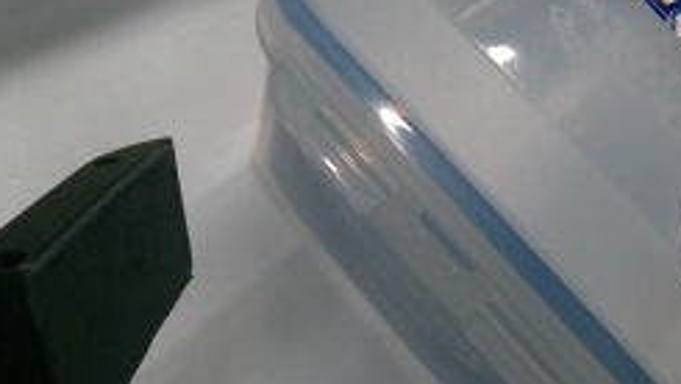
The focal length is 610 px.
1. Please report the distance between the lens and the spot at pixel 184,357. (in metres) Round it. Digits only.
0.14
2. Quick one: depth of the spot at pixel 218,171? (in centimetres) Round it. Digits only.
16
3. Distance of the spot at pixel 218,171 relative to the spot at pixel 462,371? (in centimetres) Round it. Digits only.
8
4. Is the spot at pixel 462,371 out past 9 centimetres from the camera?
Yes.
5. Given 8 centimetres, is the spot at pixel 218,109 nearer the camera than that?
No.
